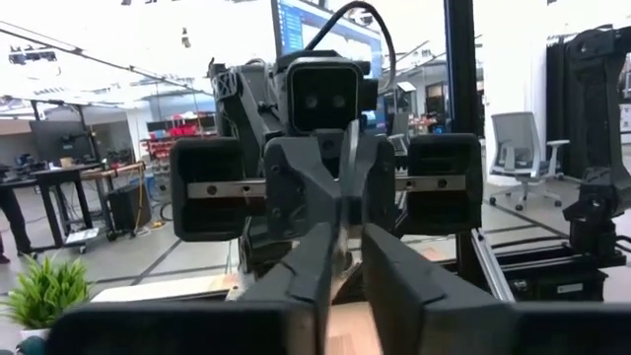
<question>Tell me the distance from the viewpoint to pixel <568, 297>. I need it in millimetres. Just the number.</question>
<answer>560</answer>
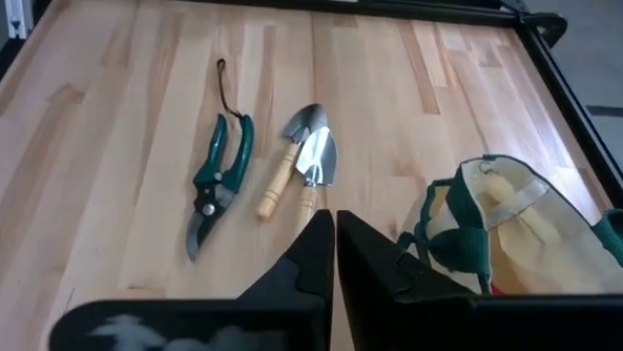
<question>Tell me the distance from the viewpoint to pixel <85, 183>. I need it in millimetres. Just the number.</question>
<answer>339</answer>
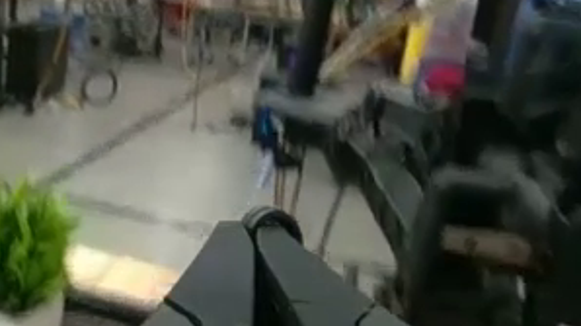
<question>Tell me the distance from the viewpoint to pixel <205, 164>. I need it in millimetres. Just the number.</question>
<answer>3557</answer>
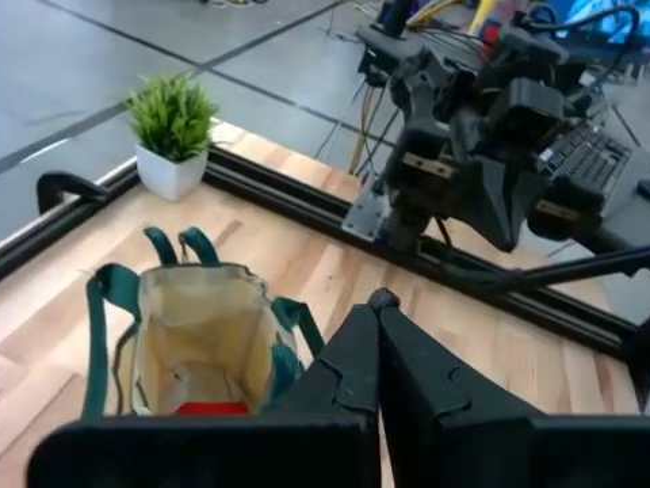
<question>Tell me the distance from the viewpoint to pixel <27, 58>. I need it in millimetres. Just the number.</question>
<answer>2385</answer>
